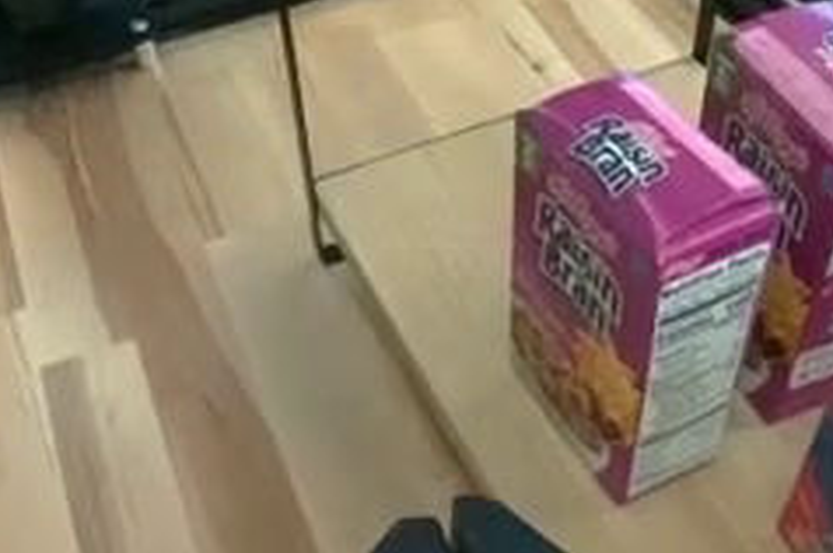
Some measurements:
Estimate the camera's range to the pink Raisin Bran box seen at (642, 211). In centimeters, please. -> 30.6 cm or so.
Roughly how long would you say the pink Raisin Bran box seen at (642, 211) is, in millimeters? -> Looks like 133 mm.
